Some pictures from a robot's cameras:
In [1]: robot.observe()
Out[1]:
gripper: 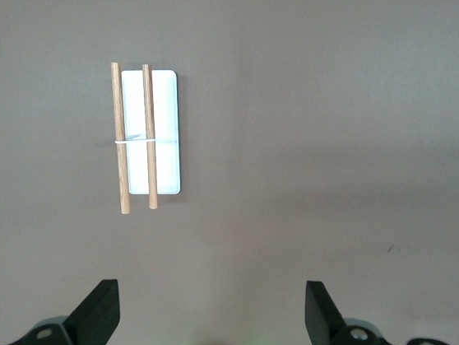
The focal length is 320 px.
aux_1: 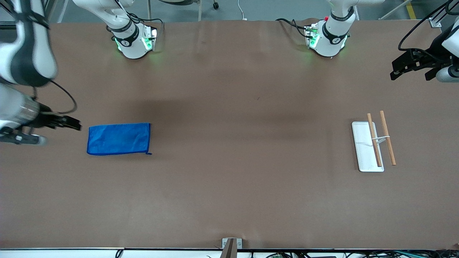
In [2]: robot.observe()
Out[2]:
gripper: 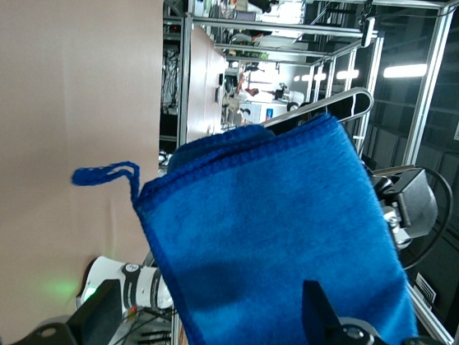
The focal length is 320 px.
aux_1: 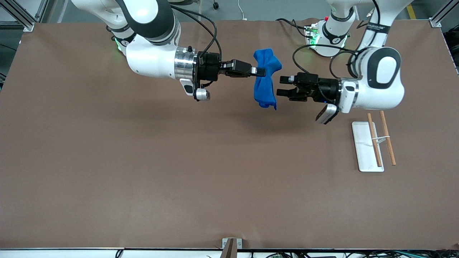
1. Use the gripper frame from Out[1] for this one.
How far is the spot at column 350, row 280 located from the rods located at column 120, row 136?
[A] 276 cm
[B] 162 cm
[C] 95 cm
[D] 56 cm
D
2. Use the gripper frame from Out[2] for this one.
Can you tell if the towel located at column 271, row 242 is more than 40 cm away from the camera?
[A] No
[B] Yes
A
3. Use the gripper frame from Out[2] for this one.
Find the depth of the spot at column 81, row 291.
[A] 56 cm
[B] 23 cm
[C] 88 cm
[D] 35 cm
C
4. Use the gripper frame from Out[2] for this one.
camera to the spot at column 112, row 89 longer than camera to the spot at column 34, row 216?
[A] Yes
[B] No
A
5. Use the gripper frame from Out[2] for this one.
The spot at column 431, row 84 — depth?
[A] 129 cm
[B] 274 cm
A
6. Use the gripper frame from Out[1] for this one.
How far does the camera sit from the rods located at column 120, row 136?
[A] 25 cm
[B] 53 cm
B
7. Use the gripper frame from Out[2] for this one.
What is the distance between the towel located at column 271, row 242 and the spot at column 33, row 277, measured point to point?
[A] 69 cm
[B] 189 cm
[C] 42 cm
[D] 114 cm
A
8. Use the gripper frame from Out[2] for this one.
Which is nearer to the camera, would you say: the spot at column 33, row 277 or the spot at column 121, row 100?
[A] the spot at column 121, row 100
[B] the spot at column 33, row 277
B
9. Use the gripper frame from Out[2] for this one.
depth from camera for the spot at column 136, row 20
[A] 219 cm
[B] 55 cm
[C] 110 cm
C
